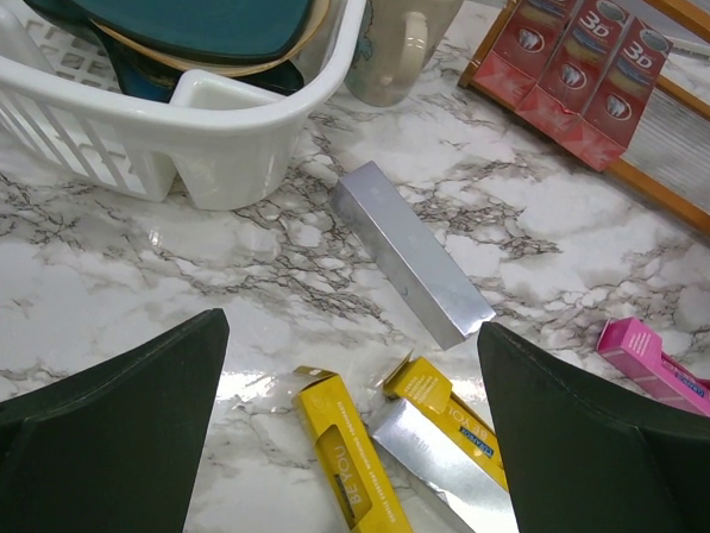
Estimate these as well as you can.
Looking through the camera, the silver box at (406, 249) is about 15.0 in away.
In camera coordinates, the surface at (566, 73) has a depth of 18.4 in.
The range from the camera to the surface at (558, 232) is 18.7 in.
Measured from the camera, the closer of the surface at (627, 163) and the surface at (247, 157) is the surface at (247, 157).
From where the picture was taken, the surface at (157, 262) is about 14.8 in away.
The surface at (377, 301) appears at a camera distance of 15.9 in.
